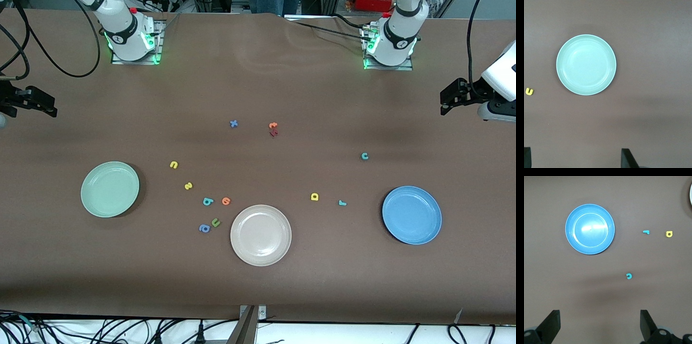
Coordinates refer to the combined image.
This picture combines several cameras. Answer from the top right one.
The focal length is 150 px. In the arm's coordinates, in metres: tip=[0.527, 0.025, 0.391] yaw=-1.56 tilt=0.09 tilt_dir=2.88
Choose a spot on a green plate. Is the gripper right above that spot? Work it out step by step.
Green plate: pixel (586, 64)
Where the gripper would land: (585, 91)
Gap right in the image ~ 0.004 m
Gap up in the image ~ 0.091 m
Image right, in the arm's axes = (cos(yaw), sin(yaw)) = (cos(-1.56), sin(-1.56)) = (0.011, -1.000)
Image up, in the arm's axes = (-sin(yaw), cos(yaw)) = (1.000, 0.011)
Move = gap right * image right + gap up * image up = 0.004 * (0.011, -1.000) + 0.091 * (1.000, 0.011) = (0.091, -0.003) m
New position = tip + move = (0.527, 0.025) + (0.091, -0.003) = (0.618, 0.022) m
Distance to move = sqrt(0.091**2 + (-0.003)**2) = 0.091 m
Lined up (within 0.02 m)? 0.091 >= 0.02, so no
